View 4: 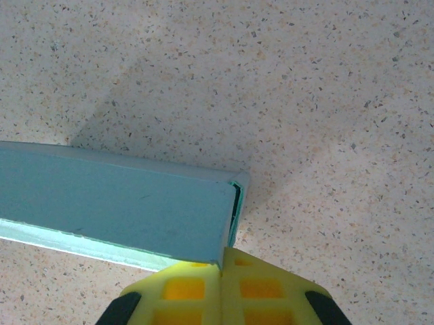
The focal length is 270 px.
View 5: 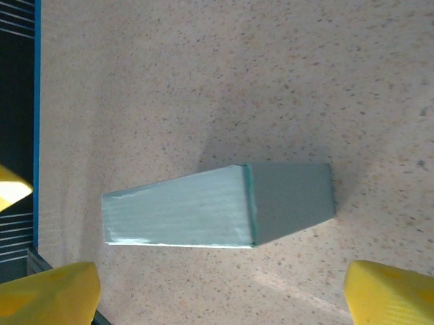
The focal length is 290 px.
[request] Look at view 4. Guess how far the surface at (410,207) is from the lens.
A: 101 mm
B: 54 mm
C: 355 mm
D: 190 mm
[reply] D
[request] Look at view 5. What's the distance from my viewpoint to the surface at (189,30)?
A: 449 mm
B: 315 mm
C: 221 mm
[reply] B
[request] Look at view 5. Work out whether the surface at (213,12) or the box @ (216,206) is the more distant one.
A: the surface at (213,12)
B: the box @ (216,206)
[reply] A
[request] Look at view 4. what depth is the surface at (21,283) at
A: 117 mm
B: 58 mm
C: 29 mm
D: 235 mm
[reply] D
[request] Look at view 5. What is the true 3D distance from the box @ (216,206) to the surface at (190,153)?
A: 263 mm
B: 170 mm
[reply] B
